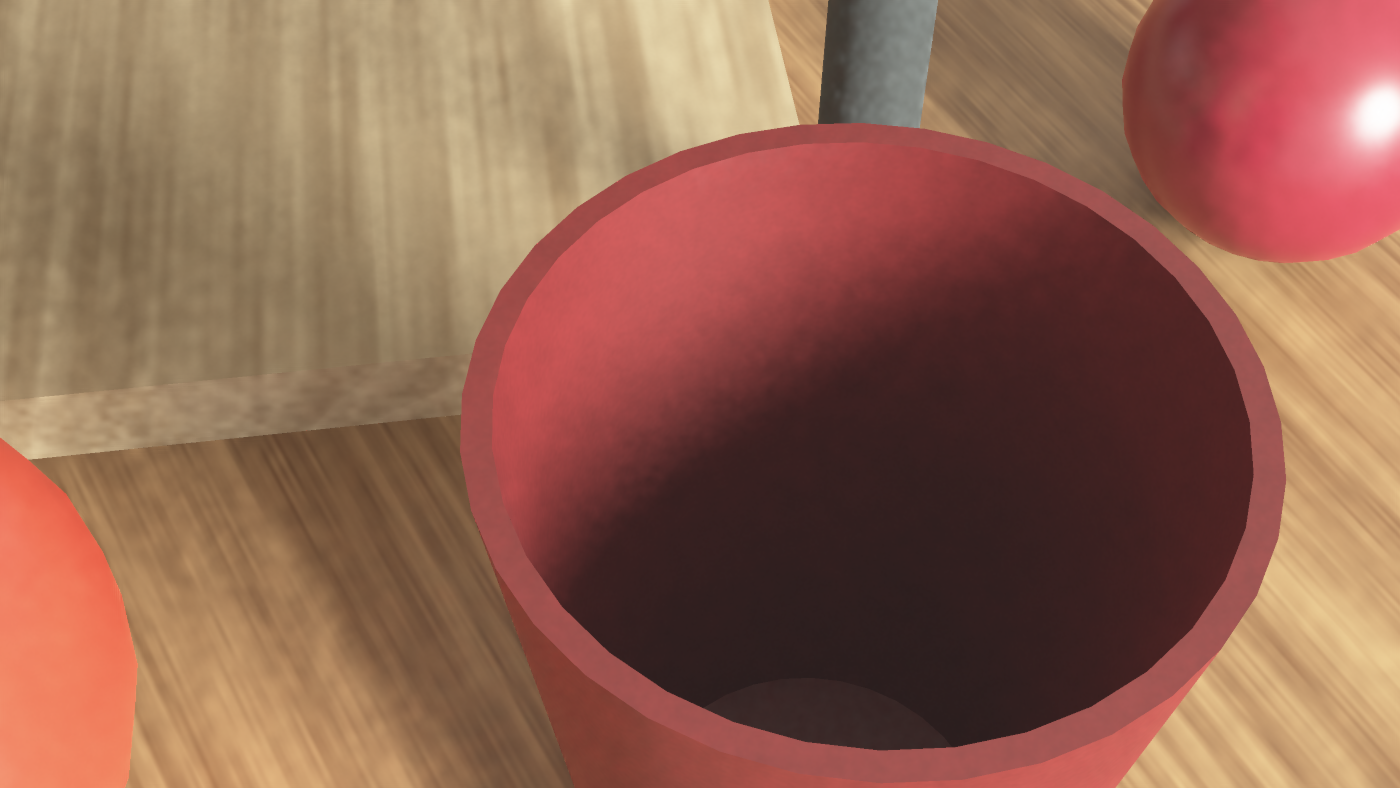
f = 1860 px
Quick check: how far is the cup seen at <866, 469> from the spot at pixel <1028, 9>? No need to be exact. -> 16 centimeters
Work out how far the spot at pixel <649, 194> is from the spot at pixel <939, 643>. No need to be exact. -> 9 centimeters
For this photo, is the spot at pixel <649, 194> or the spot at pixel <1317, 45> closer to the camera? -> the spot at pixel <649, 194>
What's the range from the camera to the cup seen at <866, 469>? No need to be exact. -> 24 centimeters
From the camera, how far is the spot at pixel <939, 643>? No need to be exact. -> 25 centimeters
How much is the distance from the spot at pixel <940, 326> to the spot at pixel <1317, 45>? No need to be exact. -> 10 centimeters
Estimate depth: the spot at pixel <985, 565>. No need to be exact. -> 24 centimeters
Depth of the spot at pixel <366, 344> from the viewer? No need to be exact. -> 29 centimeters
